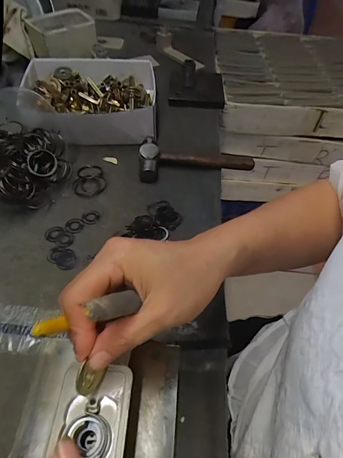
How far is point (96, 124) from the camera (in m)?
0.47
